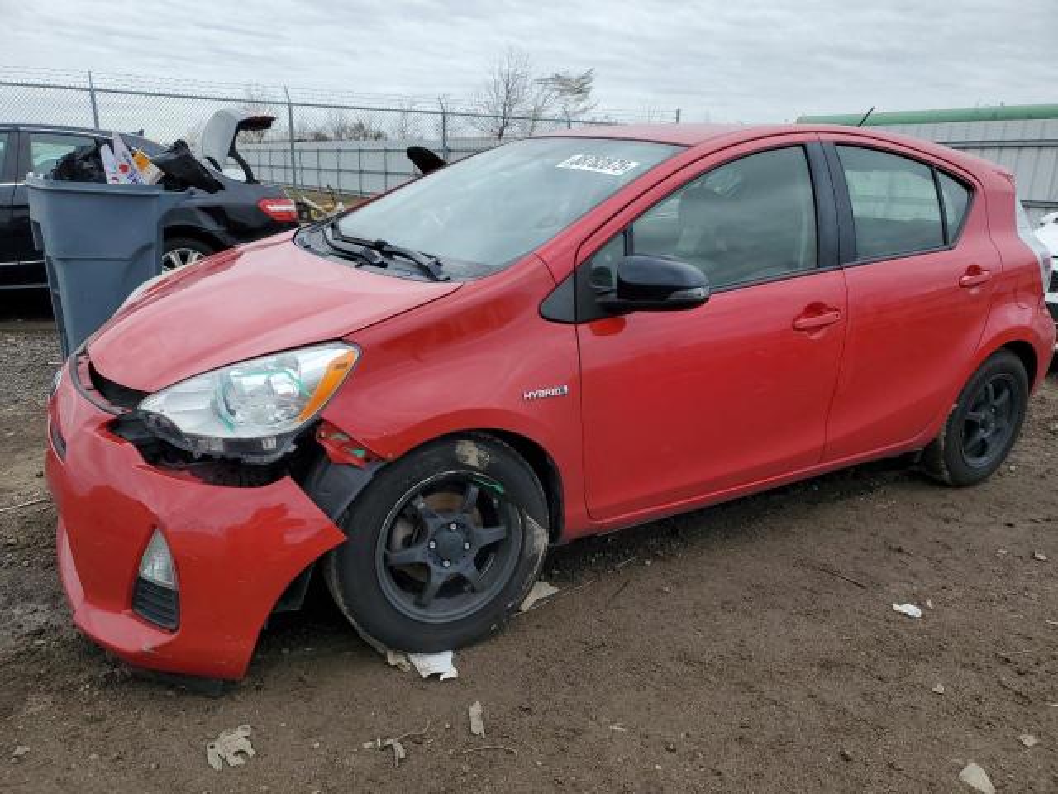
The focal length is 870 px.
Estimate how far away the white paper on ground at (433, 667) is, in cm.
264.8
